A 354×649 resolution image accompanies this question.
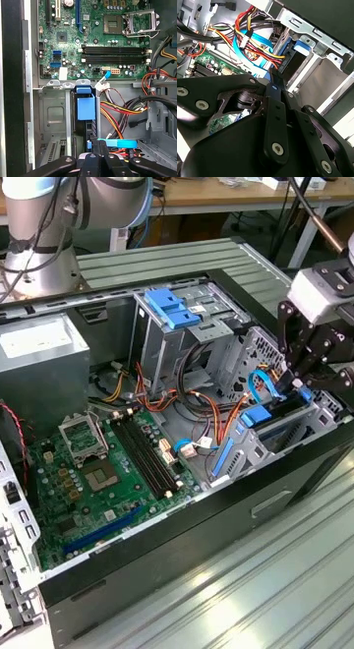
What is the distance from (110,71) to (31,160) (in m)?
0.22

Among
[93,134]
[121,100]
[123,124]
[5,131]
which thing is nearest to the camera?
[5,131]

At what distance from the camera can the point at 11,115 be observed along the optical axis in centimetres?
14.5

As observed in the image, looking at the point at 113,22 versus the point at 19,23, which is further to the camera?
the point at 113,22

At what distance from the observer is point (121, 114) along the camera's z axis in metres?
0.28

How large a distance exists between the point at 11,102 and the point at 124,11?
0.974ft

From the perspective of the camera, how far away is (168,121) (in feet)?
1.11

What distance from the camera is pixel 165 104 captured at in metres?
0.26

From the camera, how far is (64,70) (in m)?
0.25

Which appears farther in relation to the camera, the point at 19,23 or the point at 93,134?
the point at 93,134

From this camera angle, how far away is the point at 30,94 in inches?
6.07

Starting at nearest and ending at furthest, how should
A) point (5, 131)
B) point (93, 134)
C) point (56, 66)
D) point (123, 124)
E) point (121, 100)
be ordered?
point (5, 131), point (93, 134), point (123, 124), point (56, 66), point (121, 100)

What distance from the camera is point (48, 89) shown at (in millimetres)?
314

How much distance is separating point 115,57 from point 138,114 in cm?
14.2

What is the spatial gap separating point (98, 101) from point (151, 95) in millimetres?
142

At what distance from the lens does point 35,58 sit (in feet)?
0.90

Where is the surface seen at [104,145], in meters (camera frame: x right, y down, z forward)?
(0.015, 0.054, 0.138)

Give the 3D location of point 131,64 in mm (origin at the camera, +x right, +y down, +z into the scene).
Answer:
(94, -52, 321)

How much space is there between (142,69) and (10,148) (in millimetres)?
289

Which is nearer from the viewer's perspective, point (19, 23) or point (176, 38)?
point (19, 23)

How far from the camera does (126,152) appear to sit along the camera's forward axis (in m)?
0.17

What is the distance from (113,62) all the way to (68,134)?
0.637 feet

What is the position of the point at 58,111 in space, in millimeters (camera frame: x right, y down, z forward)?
(-65, 50, 317)
